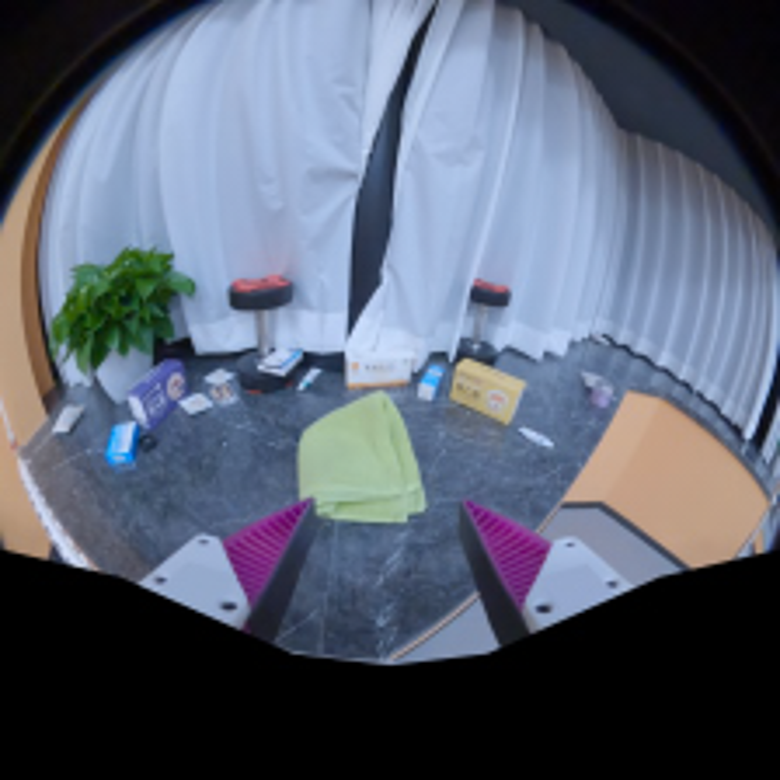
the light green towel width estimate = 187mm
the light green towel camera range = 481mm
